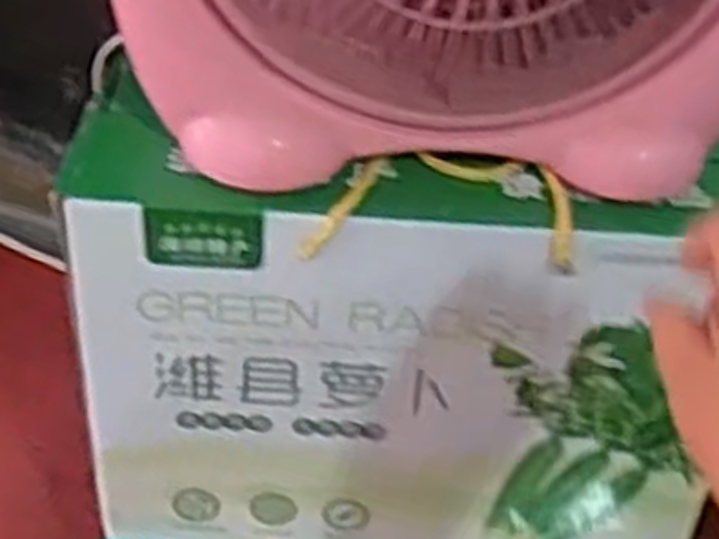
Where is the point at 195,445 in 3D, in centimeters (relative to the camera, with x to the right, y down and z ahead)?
(-9.1, 9.8, 71.9)

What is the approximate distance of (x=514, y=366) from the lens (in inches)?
26.09

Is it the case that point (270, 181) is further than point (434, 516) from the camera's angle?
No

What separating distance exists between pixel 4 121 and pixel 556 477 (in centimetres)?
67.5

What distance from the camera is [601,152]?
60.8 centimetres

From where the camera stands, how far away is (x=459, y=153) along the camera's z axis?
2.055ft

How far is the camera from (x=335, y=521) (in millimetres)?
757

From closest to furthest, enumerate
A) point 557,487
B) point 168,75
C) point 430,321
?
1. point 168,75
2. point 430,321
3. point 557,487

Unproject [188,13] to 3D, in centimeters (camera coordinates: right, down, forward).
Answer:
(-7.7, -11.5, 56.6)

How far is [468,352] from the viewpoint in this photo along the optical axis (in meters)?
0.657

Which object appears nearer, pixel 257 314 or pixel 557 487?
pixel 257 314

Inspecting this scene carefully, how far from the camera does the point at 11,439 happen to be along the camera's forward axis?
3.258ft

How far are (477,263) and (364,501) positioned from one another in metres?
0.198

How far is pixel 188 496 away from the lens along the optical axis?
747 mm

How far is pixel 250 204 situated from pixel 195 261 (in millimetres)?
40

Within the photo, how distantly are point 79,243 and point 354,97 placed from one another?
0.486 ft

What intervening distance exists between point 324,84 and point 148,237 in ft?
0.368

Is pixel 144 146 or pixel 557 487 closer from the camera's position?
pixel 144 146

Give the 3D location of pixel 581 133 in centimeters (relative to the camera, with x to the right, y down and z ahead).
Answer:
(10.8, -6.6, 60.4)

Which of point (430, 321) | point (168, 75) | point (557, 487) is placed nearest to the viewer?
point (168, 75)

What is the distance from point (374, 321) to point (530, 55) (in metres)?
0.164

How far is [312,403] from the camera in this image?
69.0 cm

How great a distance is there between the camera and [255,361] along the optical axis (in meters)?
0.671
